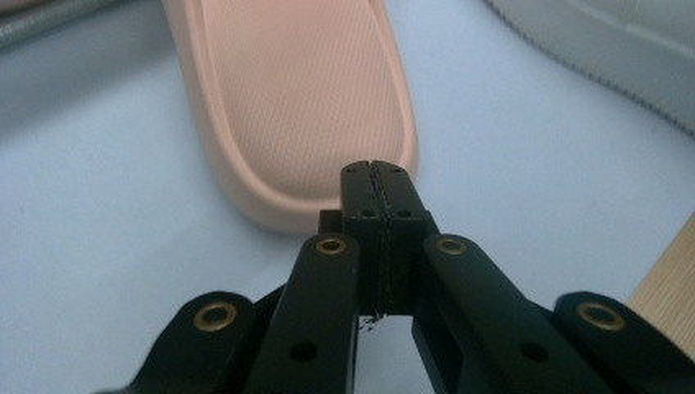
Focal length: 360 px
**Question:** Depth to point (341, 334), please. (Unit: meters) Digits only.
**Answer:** 0.054

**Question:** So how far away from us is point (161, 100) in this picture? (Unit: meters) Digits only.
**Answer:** 0.160

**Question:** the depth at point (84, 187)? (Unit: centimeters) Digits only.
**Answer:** 14.3

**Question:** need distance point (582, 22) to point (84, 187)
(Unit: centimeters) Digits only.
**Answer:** 25.2

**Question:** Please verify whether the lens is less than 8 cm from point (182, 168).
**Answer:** no

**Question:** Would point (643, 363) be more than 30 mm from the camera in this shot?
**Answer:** yes

